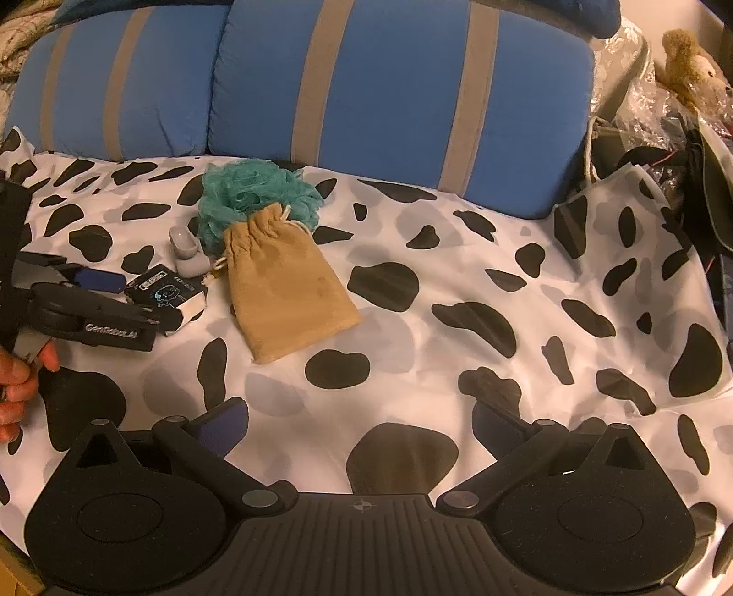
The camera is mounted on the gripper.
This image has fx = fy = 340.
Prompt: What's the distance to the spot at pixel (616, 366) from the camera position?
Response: 0.285 m

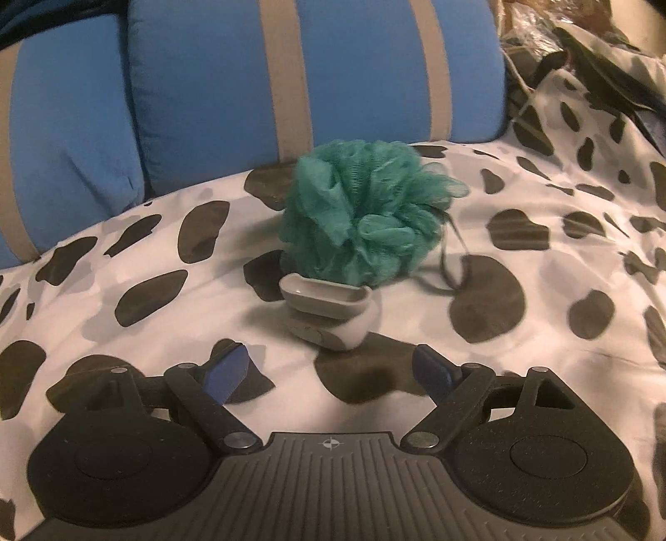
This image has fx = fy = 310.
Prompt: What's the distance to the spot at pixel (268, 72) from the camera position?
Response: 0.294 m

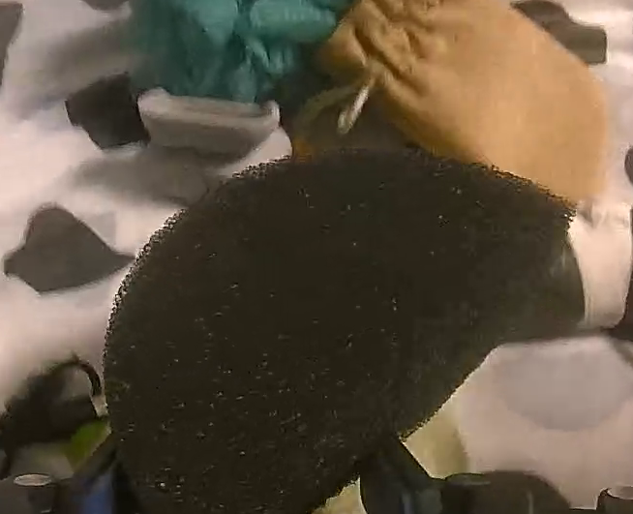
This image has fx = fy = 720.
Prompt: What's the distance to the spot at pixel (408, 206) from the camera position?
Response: 0.130 m

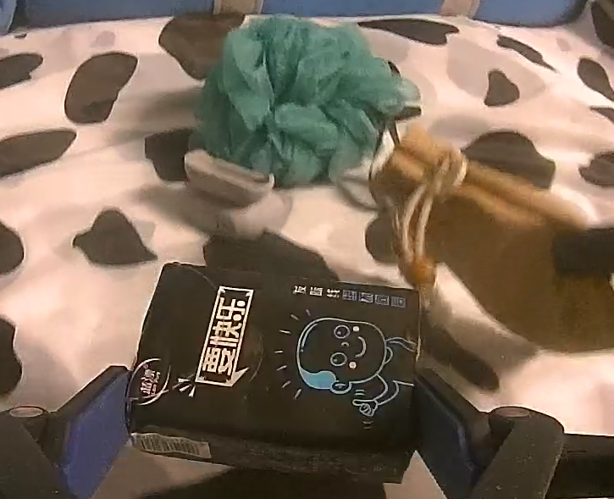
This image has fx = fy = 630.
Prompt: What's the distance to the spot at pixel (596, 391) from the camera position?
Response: 0.295 m

